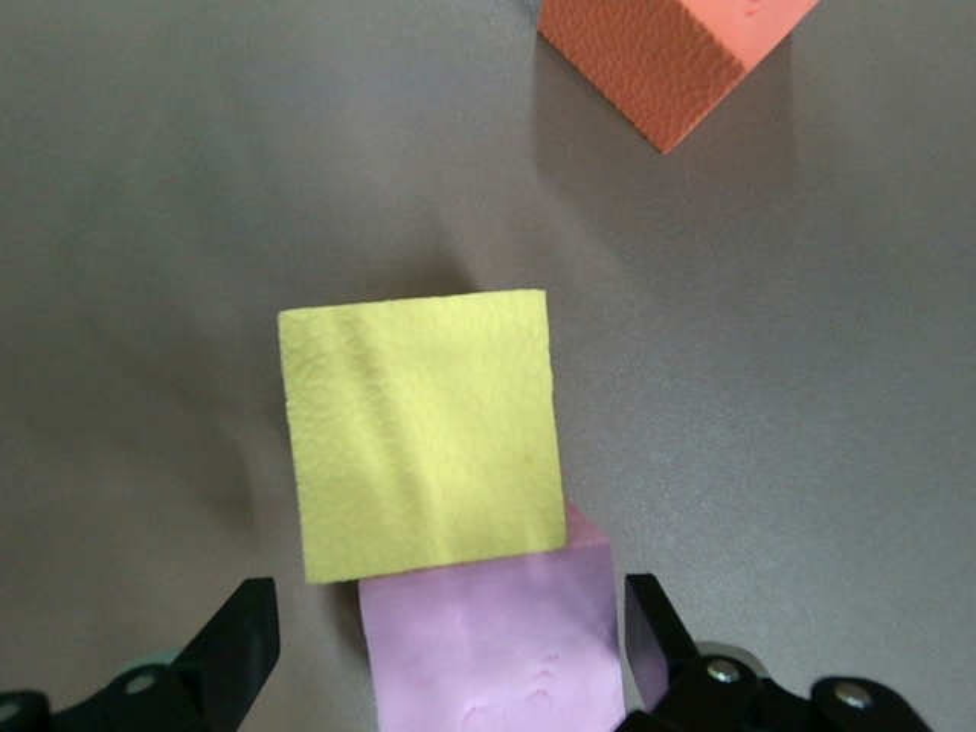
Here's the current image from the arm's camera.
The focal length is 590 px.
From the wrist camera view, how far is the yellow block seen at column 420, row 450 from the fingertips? 5.4 cm away.
